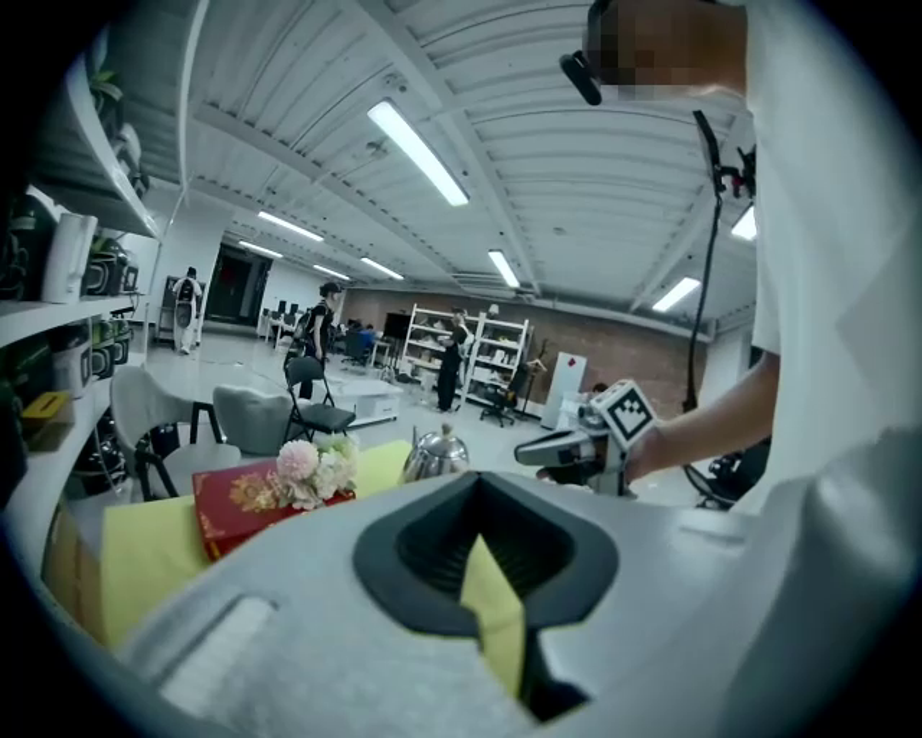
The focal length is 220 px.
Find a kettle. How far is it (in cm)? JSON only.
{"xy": [437, 454], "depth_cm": 36.6}
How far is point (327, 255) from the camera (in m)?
4.321
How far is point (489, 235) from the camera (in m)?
2.975
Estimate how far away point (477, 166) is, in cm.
147.7
